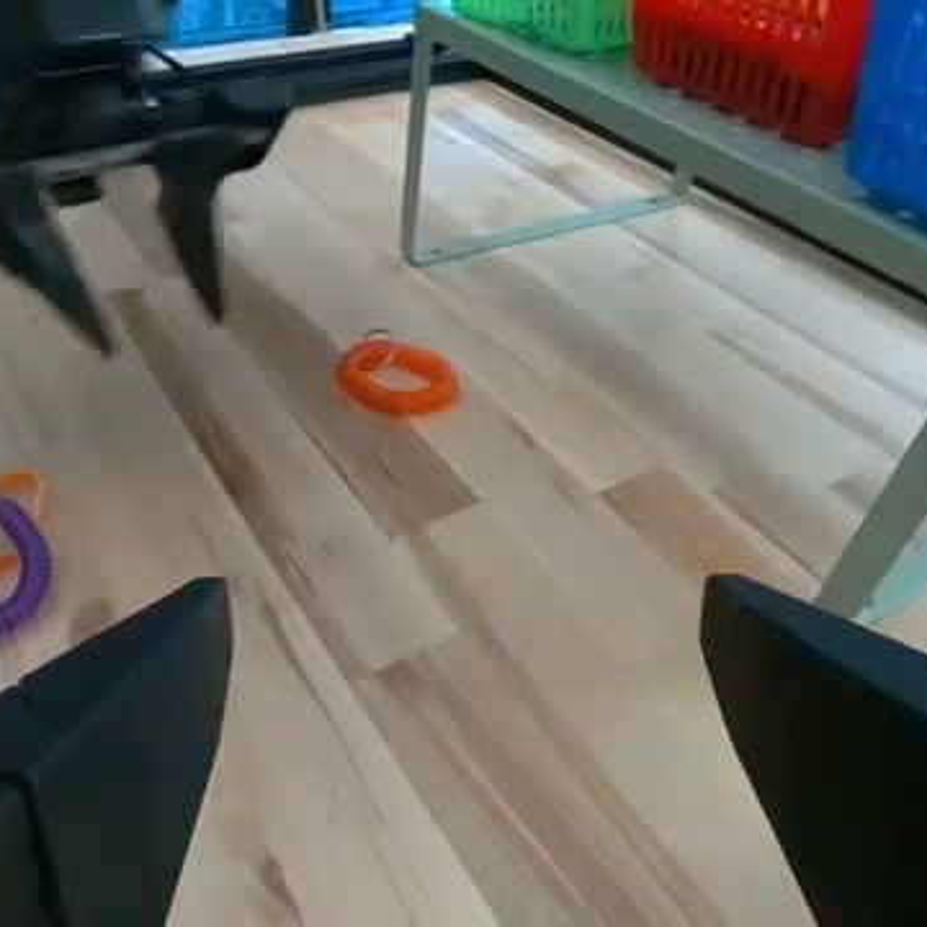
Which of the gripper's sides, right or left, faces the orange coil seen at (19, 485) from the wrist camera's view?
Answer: left
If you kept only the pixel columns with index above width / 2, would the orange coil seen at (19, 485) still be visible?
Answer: no
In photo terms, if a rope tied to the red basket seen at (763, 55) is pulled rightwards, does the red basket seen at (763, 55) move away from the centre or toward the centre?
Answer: away from the centre
